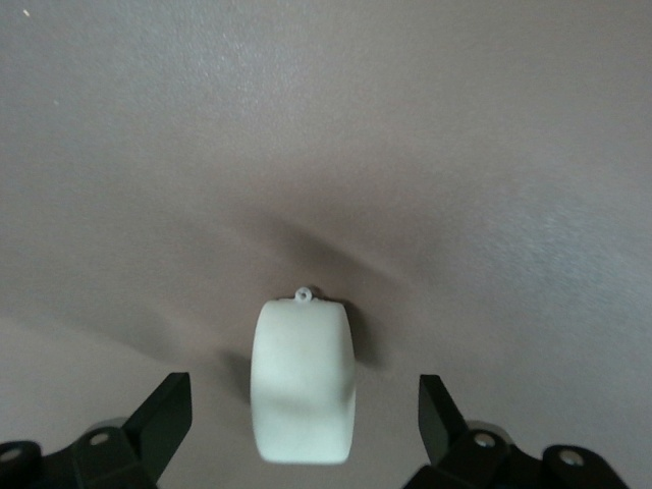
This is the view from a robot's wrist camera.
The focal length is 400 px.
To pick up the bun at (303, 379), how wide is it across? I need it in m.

The width across the bun at (303, 379) works out to 0.036 m.

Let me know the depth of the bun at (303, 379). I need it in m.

Looking through the camera, the bun at (303, 379) is about 0.133 m away.

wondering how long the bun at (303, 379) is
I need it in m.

The actual length of the bun at (303, 379) is close to 0.064 m.

